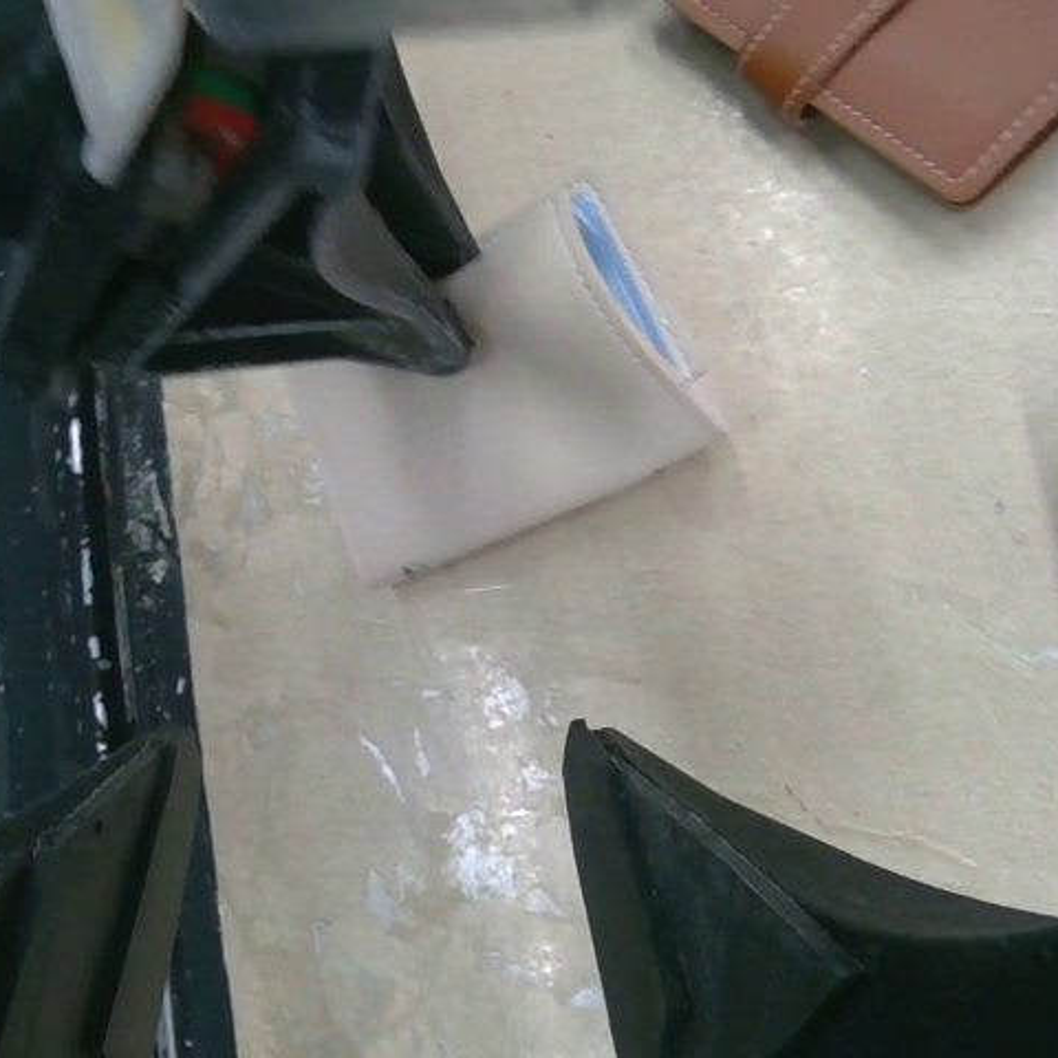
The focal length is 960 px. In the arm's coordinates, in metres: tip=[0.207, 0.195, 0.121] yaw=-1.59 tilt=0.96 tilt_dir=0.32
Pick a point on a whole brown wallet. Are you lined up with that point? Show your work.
Whole brown wallet: pixel (951, 78)
Spot straight below the gripper: (572, 669)
Gap right in the image ≈ 0.091 m
Gap up in the image ≈ 0.130 m
Image right, in the arm's axes = (cos(yaw), sin(yaw)) = (cos(-1.59), sin(-1.59)) = (-0.019, -1.000)
Image up, in the arm's axes = (-sin(yaw), cos(yaw)) = (1.000, -0.019)
Move = gap right · image right + gap up · image up = 0.091 · (-0.019, -1.000) + 0.130 · (1.000, -0.019) = (0.128, -0.093) m
Target = tip + move = (0.207, 0.195) + (0.128, -0.093) = (0.335, 0.102) m
Distance to move = √(0.128² + (-0.093)²) = 0.158 m
Lined up (within 0.02 m)? 0.158 ≥ 0.02, so no
